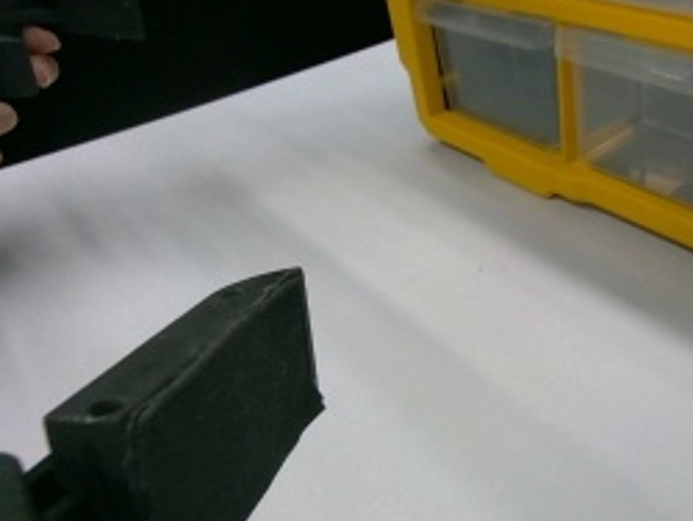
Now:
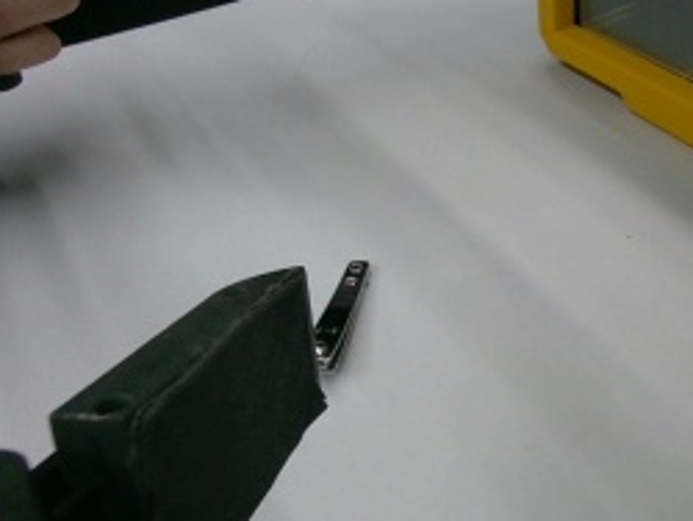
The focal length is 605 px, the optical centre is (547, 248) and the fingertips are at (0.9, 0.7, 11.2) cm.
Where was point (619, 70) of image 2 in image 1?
[481, 142]
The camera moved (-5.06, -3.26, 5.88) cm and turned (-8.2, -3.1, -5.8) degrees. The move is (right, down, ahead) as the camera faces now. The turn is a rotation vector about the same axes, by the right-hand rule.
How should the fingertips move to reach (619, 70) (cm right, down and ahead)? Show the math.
Match in image 1: (481, 142)
Lens distortion: small
Without the rotation = (481, 142) rotated by (8.2, 3.1, 5.8) degrees = (528, 46)
Parallax in x = 528 − 619 = -91 px
Pixels from centre = 528 − 547 = -19 px
Depth = (focal length × move right − pixels from centre × move ahead) / parallax = (605 × (-5.06) − (-19) × 5.88) / (-91) = (-3061.3 − (-111.72)) / (-91) = -2949.58 / (-91) = 32.4 cm
Right of the camera = (x − centre x) × depth / focal length = (619 − 547) × 32.4 / 605 = 3.9 cm
Down from the camera = (y − centre y) × depth / focal length = (70 − 248) × 32.4 / 605 = -9.5 cm
Offset = (right, down, depth) − fingertips = (3.9, -9.5, 32.4) − (0.9, 0.7, 11.2) = (3.0, -10.2, 21.2) cm
Between the fingers? no
